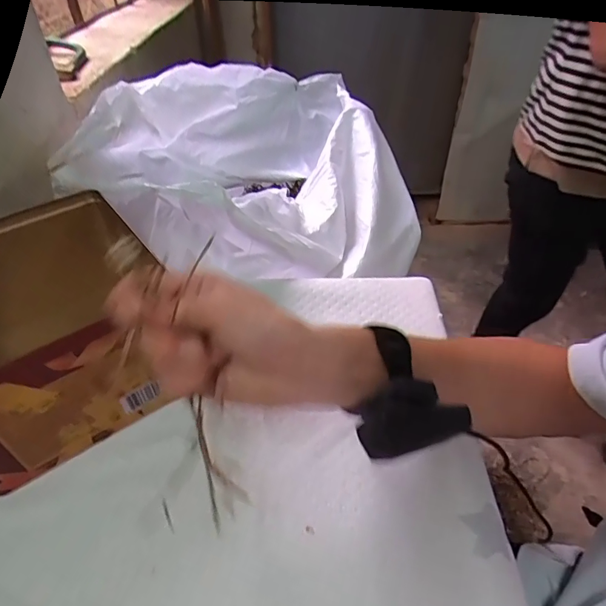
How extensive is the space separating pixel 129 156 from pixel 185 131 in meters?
0.10

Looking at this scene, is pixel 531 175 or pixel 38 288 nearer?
pixel 38 288

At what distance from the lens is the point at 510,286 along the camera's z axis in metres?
1.00

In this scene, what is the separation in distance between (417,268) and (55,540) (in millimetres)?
1555

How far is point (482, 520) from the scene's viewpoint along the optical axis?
320 millimetres

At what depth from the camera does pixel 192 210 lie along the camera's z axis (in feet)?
1.56

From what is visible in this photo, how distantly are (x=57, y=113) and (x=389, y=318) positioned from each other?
53.0 centimetres

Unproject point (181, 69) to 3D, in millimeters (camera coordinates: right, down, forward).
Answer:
(-184, -354, 684)

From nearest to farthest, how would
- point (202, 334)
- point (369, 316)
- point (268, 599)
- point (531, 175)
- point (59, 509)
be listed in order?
point (202, 334) → point (268, 599) → point (59, 509) → point (369, 316) → point (531, 175)

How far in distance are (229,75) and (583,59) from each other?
20.67 inches

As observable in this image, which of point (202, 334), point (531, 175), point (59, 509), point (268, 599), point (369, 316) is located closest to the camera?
point (202, 334)

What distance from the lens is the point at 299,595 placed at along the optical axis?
289mm

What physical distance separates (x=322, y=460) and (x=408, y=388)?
115 millimetres

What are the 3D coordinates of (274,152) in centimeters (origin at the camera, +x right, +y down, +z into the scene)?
(-5.4, -28.7, 86.0)

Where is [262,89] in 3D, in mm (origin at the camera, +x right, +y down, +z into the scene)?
(-70, -366, 777)

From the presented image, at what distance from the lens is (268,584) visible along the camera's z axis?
0.29m

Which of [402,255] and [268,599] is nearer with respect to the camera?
[268,599]

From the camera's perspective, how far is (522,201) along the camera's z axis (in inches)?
31.91

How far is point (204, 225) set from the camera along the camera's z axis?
0.49m

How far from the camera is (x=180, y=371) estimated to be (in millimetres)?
266

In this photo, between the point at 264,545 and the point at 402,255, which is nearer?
the point at 264,545

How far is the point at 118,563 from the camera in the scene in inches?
12.03

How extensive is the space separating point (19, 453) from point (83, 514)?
64 millimetres
